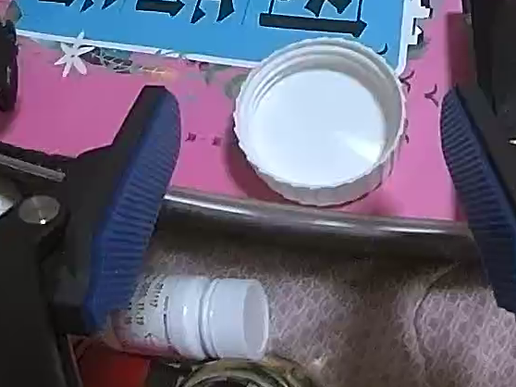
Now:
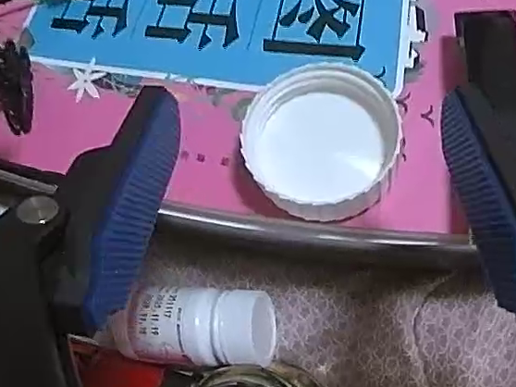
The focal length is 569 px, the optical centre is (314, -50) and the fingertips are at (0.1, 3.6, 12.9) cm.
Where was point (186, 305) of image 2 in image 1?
[174, 293]
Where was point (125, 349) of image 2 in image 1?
[109, 339]
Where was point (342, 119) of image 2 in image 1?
[341, 97]
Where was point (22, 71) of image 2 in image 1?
[7, 45]
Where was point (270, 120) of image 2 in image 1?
[265, 98]
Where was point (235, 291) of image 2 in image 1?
[226, 279]
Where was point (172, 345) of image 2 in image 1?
[158, 336]
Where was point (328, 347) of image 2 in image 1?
[324, 340]
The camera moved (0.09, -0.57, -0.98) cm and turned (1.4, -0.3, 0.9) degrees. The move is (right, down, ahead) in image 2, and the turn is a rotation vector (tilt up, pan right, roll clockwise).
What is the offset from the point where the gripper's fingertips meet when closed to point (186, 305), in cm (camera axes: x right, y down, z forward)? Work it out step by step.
In image 1: (174, 293)
Lens distortion: too large to triangulate
Depth ≈ 14.2 cm
Right of the camera ≈ -3.8 cm
Down from the camera ≈ 10.5 cm
Offset = (right, down, depth) − fingertips = (-3.8, 10.5, 14.2) − (0.1, 3.6, 12.9) = (-3.9, 6.9, 1.3) cm
Between the fingers? no
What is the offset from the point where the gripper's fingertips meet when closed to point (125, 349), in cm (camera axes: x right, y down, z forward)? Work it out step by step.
In image 1: (109, 339)
Lens distortion: too large to triangulate
Depth ≈ 13.6 cm
Right of the camera ≈ -5.8 cm
Down from the camera ≈ 12.3 cm
Offset = (right, down, depth) − fingertips = (-5.8, 12.3, 13.6) − (0.1, 3.6, 12.9) = (-5.9, 8.7, 0.7) cm
Between the fingers? no
